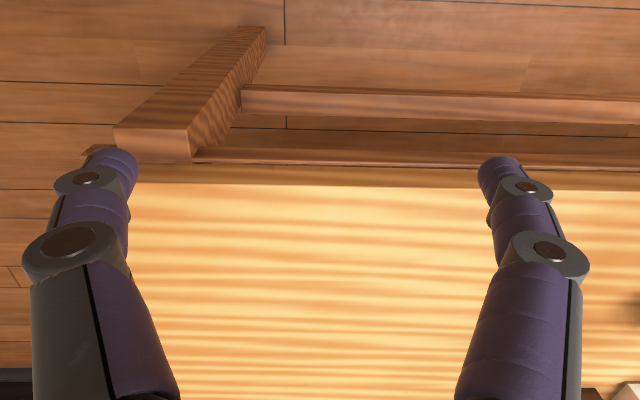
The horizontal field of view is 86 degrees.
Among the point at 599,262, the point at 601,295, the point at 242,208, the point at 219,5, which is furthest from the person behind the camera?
the point at 219,5

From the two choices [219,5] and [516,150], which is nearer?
[219,5]

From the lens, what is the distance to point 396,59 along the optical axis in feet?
3.187

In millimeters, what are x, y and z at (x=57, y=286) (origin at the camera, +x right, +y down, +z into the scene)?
(-53, 18, 70)

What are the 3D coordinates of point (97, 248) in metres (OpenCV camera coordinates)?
(-0.051, 0.011, 0.080)

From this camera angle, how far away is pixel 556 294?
0.074m

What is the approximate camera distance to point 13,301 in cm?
146.9

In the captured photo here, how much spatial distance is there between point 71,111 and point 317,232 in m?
1.044

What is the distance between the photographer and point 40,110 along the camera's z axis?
1.023 m

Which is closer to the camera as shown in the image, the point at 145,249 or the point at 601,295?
the point at 145,249

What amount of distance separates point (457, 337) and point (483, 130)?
2.731 ft

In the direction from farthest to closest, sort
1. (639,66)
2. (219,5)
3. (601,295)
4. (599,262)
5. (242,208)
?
1. (639,66)
2. (219,5)
3. (601,295)
4. (599,262)
5. (242,208)

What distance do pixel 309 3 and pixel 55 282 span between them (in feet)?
3.185

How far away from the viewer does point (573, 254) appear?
86mm

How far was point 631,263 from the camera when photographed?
0.383m

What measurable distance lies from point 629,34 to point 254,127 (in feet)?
3.558

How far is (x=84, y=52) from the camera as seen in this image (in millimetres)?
939

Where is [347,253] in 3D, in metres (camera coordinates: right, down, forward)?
(0.029, 0.056, 0.363)

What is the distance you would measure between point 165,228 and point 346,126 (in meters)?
0.816

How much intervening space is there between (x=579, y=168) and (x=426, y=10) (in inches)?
28.17

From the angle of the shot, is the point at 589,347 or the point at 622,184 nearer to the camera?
the point at 622,184

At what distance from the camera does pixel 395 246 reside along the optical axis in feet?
1.181

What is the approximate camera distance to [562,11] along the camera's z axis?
36.07 inches
